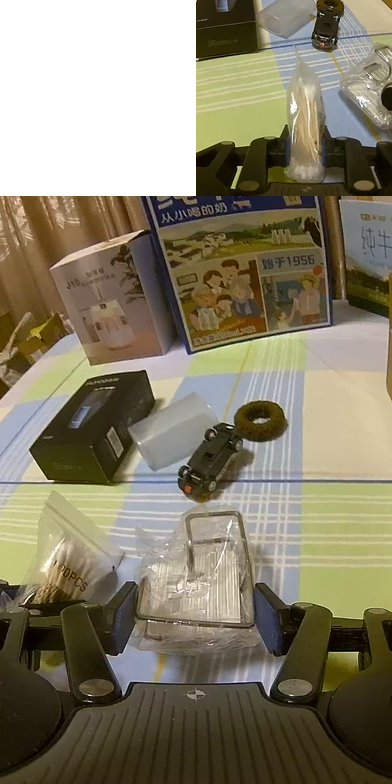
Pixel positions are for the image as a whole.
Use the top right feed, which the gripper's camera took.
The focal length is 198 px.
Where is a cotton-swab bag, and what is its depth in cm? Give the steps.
Pixel: (306, 125)
Edge pixels: (287, 119), (324, 120)
Size in pixels = sqrt((324 - 287)^2 + (120 - 119)^2) = 37 px
Physical size: about 2.5 cm
Distance = focal length * physical size / size in pixels = 198 * 2.5 / 37 = 13.4 cm
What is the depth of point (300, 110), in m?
0.137
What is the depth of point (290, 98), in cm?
14.4
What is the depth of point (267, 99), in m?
0.195
